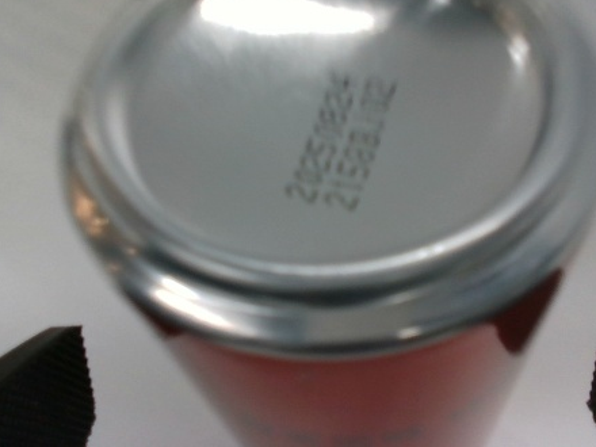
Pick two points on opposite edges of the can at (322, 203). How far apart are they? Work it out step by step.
True span ≈ 19.6 cm
Endpoints: (69, 203), (595, 203)
Span in pixels = 595 − 69 = 526 px
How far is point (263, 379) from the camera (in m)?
0.199
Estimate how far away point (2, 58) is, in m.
0.295
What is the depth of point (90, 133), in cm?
25.4
